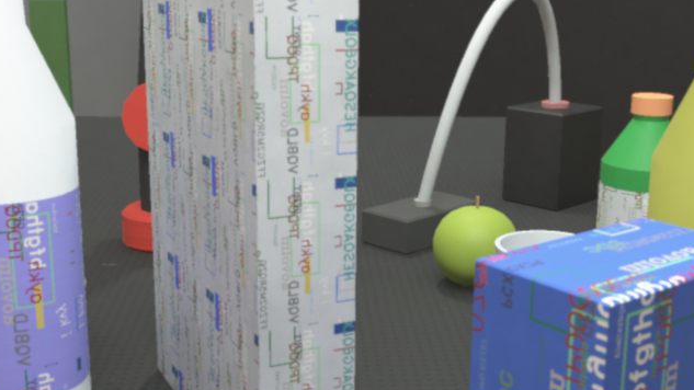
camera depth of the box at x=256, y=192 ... 18.5 inches
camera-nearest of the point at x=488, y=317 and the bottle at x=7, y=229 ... the point at x=488, y=317
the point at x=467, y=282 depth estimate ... 32.5 inches
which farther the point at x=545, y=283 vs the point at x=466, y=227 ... the point at x=466, y=227
